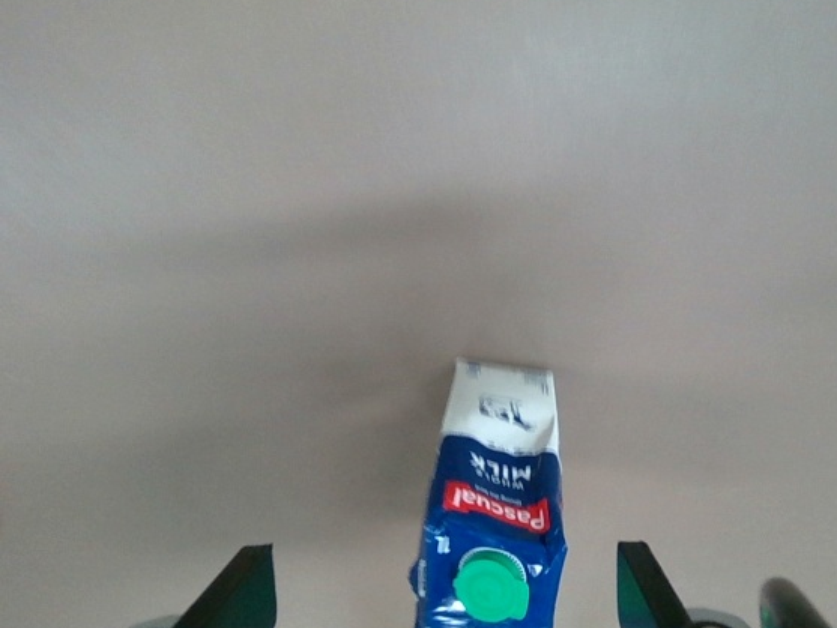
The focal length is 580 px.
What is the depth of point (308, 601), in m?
0.534
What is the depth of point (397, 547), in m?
0.512
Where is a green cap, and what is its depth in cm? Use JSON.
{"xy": [492, 589], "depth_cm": 28.1}
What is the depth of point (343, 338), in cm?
44.8
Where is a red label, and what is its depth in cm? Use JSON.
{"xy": [462, 499], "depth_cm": 31.3}
